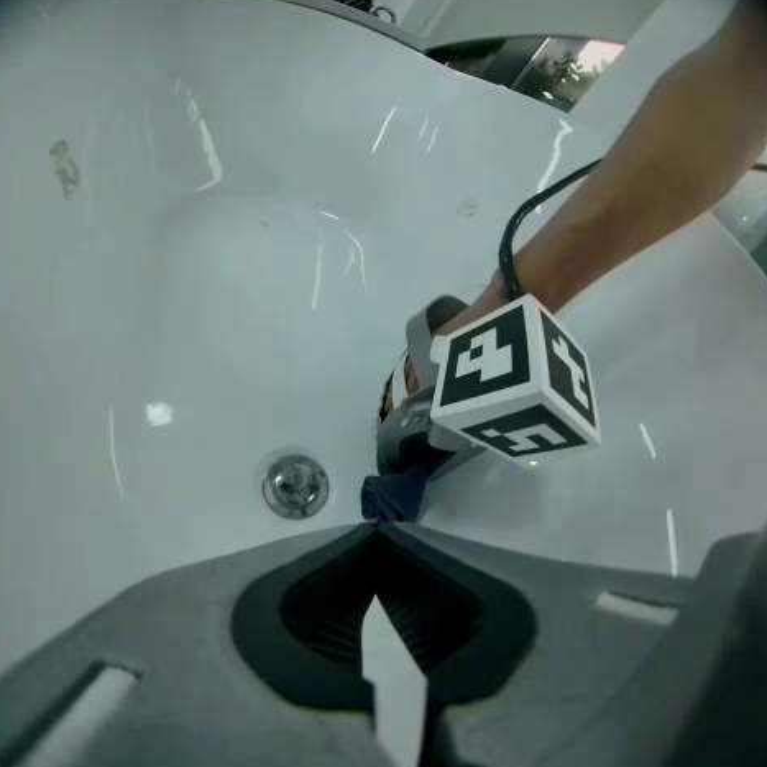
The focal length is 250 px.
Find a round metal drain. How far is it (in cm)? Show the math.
Location: (296, 485)
Edges: (263, 486), (327, 486)
Size in the image = 327 − 263 = 64 px
True size ≈ 6.7 cm
Distance from the camera = focal length × true size ÷ size in the image = 250 × 6.7 ÷ 64 = 26.2 cm
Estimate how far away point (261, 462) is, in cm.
24.3
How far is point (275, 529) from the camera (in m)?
0.218
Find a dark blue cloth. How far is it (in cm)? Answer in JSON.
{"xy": [390, 496], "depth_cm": 21.9}
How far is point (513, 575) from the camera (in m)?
0.058
